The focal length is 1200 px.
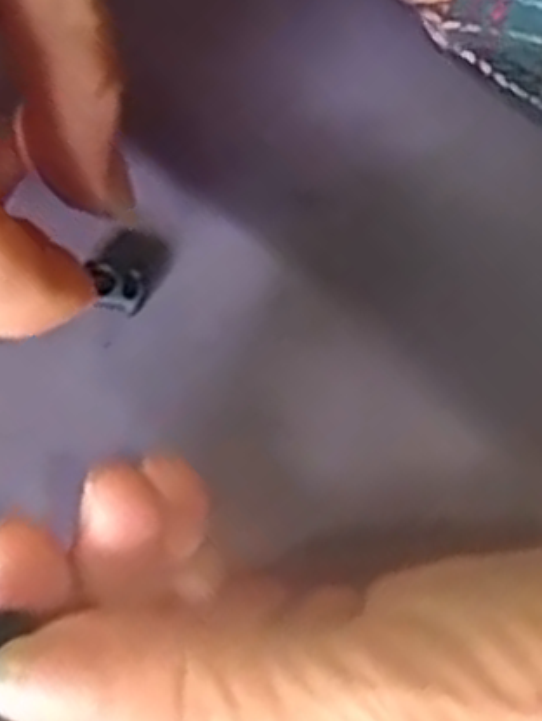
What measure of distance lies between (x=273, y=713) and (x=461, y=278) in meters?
0.123

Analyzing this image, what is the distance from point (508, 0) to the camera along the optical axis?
243mm

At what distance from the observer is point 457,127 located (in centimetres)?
27.1

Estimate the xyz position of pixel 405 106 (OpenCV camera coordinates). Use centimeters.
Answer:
(3.1, -5.8, 27.3)

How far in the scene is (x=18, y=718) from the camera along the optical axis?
0.178 meters

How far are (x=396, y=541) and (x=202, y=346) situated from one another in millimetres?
54

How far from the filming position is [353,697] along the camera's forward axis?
0.169 metres

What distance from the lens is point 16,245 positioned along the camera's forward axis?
0.634 ft

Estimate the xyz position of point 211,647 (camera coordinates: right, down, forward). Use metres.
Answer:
(-0.009, 0.040, 0.177)

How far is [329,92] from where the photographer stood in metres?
0.277

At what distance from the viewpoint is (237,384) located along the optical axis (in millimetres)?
249

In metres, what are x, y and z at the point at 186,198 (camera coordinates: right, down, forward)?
(-0.018, -0.035, 0.254)

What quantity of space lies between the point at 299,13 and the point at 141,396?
10.2 cm

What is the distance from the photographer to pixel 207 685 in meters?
0.173

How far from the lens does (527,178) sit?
0.878 feet
